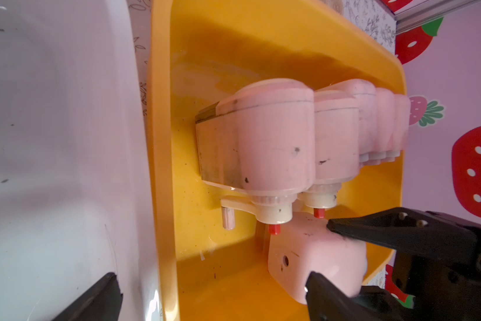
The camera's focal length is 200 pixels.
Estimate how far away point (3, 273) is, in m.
0.111
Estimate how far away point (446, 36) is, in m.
0.452
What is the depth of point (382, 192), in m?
0.309
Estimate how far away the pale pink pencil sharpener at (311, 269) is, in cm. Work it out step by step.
True span ≈ 6.4 cm
Opposite edges: (295, 299), (333, 232)
Span in the image = √((333 − 295)² + (299 − 232)²) = 77 px
Depth = focal length × true span / span in the image = 200 × 6.4 / 77 = 16.6 cm
